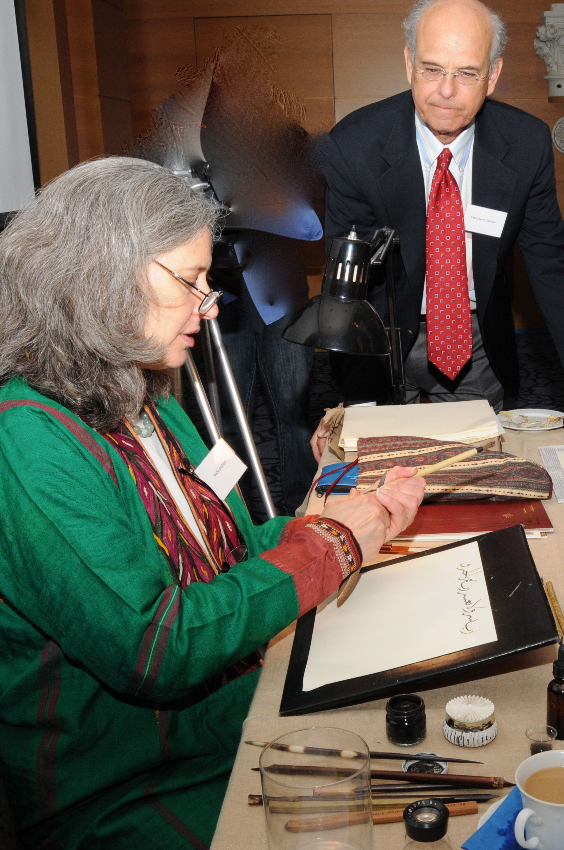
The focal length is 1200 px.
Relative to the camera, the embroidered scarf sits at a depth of 6.3 feet.
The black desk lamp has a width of 0.6 feet.
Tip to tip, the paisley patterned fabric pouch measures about 1.2 feet.
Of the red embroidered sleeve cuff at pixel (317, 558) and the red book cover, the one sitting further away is the red book cover.
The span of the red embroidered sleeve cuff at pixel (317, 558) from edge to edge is 0.4 feet.
